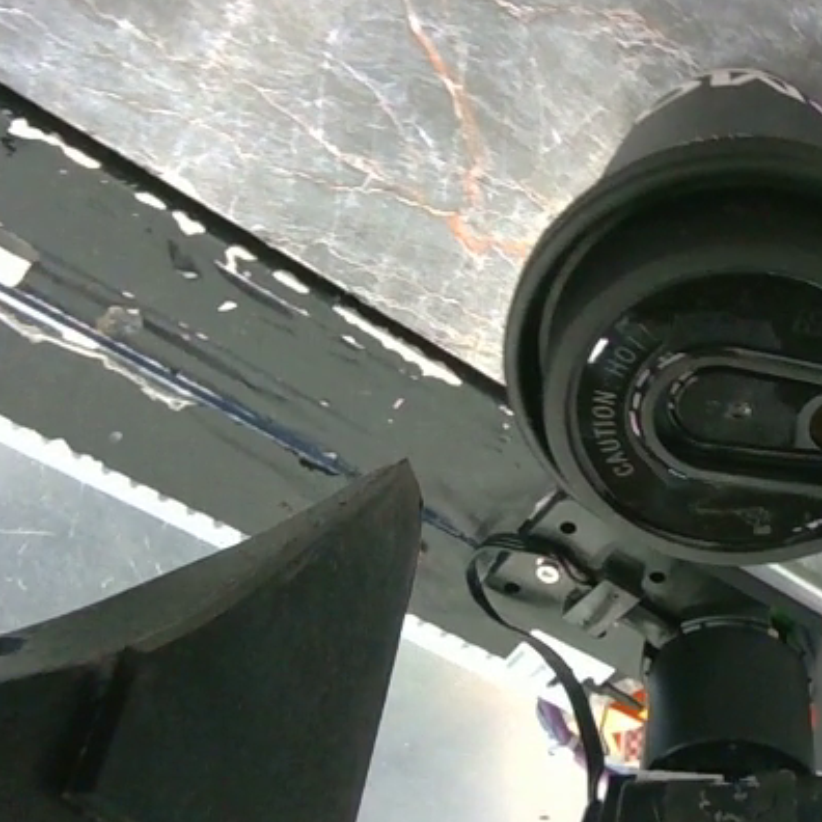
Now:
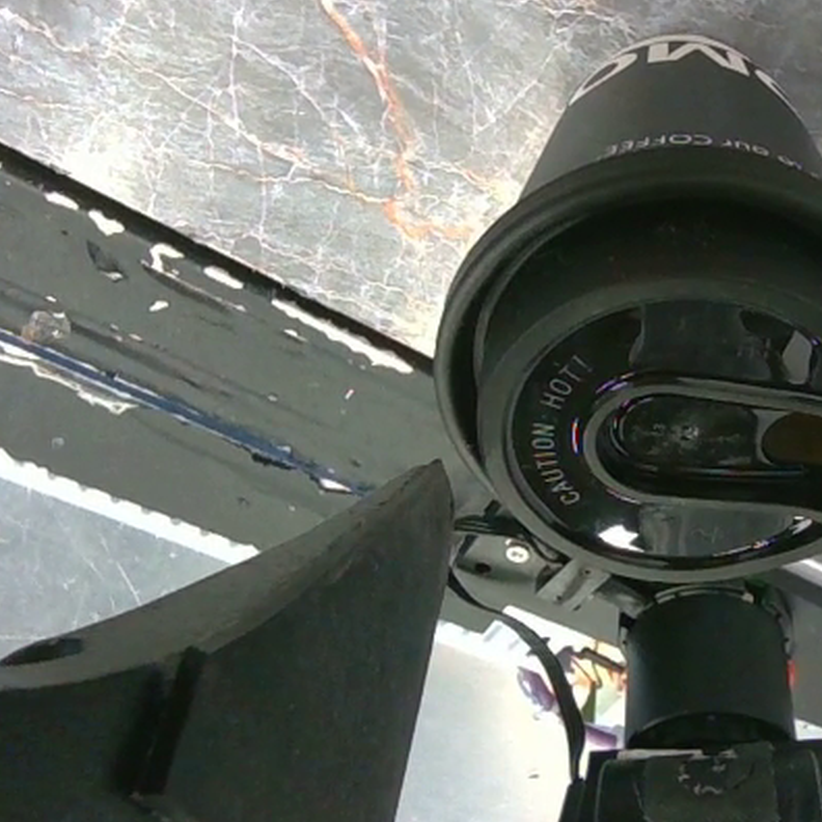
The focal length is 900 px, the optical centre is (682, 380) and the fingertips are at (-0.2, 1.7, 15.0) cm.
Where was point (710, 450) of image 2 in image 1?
[760, 430]
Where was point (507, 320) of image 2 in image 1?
[578, 288]
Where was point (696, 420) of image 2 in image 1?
[749, 397]
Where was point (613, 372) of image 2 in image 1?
[675, 342]
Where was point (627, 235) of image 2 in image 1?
[695, 214]
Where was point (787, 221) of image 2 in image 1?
out of view
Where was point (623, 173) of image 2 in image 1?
[695, 155]
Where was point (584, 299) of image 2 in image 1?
[654, 267]
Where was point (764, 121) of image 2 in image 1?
[821, 134]
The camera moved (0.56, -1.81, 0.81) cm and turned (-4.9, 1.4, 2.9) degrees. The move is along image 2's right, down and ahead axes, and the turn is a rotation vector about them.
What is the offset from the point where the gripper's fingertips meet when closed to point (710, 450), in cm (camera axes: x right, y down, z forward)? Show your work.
Same point in image 1: (760, 430)
Lens distortion: small
With the camera's turn undone = (760, 430) rotated by (4.9, -1.4, -2.9) degrees = (738, 350)
Shift in y = 350 − 450 = -100 px
Pixels from centre = 350 − 380 = -30 px
Depth = (focal length × move down − pixels from centre × move ahead) ÷ shift = (900 × (-1.81) − (-30) × 0.81) ÷ (-100) = (-1629 − (-24.3)) ÷ (-100) = -1604.7 ÷ (-100) = 16.0 cm
Right of the camera = (x − centre x) × depth ÷ focal length = (710 − 682) × 16.0 ÷ 900 = 0.5 cm
Down from the camera = (y − centre y) × depth ÷ focal length = (450 − 380) × 16.0 ÷ 900 = 1.2 cm
Offset = (right, down, depth) − fingertips = (0.5, 1.2, 16.0) − (-0.2, 1.7, 15.0) = (0.7, -0.5, 1.0) cm
Between the fingers? maybe
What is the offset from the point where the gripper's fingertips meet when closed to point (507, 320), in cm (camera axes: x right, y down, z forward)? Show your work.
Same point in image 1: (578, 288)
Lens distortion: small
With the camera's turn undone = (578, 288) rotated by (4.9, -1.4, -2.9) degrees = (548, 215)
Shift in y = 215 − 320 = -105 px
Pixels from centre = 215 − 380 = -165 px
Depth = (focal length × move down − pixels from centre × move ahead) ÷ shift = (900 × (-1.81) − (-165) × 0.81) ÷ (-105) = (-1629 − (-133.65)) ÷ (-105) = -1495.35 ÷ (-105) = 14.2 cm
Right of the camera = (x − centre x) × depth ÷ focal length = (507 − 682) × 14.2 ÷ 900 = -2.8 cm
Down from the camera = (y − centre y) × depth ÷ focal length = (320 − 380) × 14.2 ÷ 900 = -0.9 cm
Offset = (right, down, depth) − fingertips = (-2.8, -0.9, 14.2) − (-0.2, 1.7, 15.0) = (-2.6, -2.6, -0.8) cm
Between the fingers? no
